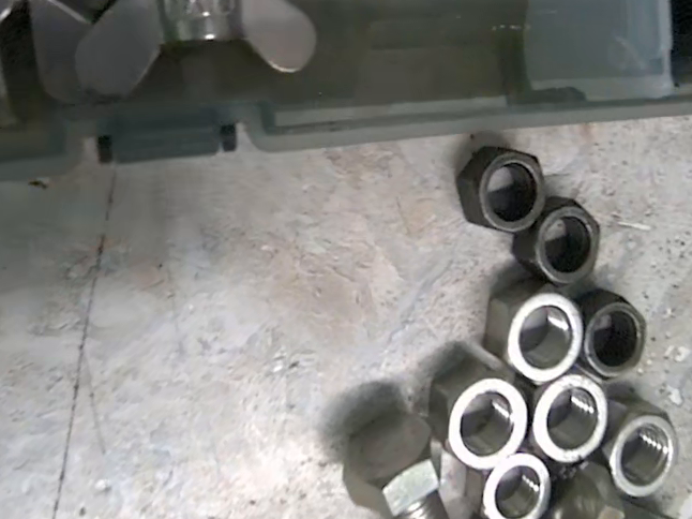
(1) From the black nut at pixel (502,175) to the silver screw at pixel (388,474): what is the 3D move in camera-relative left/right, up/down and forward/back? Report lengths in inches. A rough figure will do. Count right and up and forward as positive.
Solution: -1, -3, -1
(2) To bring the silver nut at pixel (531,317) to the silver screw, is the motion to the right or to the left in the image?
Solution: left
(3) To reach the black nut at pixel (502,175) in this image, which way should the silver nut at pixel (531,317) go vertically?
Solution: up
